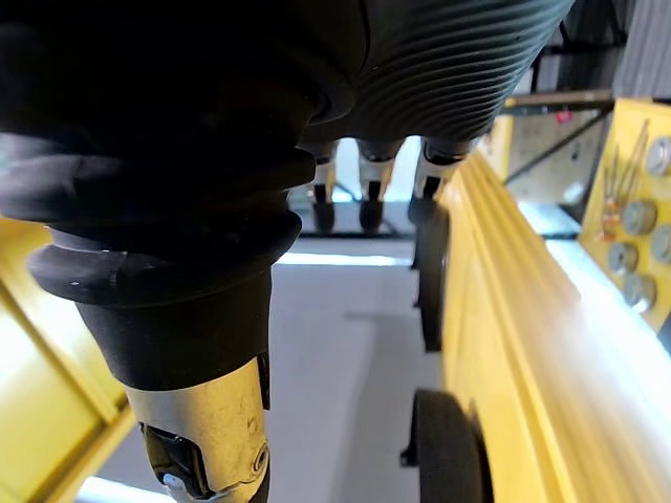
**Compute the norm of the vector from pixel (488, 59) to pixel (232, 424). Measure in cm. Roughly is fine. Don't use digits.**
Twelve centimetres.

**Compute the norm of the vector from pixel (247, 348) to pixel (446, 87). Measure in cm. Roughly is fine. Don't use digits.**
Nine centimetres.

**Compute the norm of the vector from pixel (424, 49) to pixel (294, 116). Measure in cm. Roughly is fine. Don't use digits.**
Three centimetres.

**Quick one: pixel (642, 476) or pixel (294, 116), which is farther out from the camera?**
Pixel (642, 476).

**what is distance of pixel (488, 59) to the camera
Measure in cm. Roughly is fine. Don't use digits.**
Eight centimetres.

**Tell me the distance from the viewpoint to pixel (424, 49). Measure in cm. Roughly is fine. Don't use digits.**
Seven centimetres.

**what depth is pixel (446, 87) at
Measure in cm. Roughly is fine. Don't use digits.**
Nine centimetres.

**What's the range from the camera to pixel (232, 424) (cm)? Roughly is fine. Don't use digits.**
Ten centimetres.

